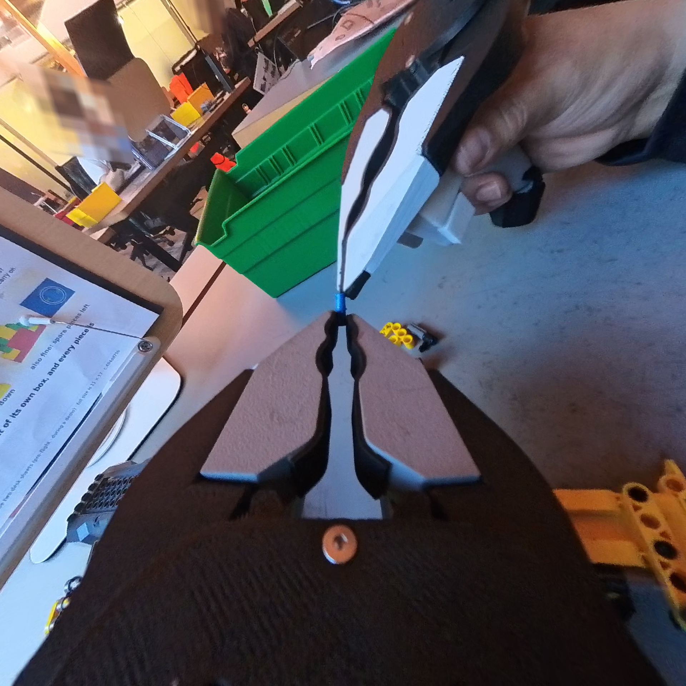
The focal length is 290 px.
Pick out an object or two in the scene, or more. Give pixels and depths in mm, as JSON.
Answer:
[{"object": "grey table", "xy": [556, 334], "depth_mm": 170}, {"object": "stand", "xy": [56, 353], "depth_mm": 252}]

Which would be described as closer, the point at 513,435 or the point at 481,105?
the point at 481,105

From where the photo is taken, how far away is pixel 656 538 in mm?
94

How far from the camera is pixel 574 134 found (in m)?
0.15

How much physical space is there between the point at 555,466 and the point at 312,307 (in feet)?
0.76

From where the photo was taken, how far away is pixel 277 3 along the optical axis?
4.03 m

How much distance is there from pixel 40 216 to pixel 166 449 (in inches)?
13.53

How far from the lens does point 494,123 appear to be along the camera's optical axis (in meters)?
0.13

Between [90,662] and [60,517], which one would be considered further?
[60,517]

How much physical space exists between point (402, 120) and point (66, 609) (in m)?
0.18

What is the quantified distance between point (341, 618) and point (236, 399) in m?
0.06

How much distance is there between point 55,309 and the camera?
0.852 ft

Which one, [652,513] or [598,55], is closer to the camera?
[652,513]

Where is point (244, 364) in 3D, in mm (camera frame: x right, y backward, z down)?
(-104, -306, 23)

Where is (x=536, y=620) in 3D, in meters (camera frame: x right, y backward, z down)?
(0.028, -0.042, 0.040)

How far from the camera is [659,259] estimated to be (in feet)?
0.54

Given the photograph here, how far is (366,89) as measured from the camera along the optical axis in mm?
363

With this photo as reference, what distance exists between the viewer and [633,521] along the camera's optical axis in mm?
101
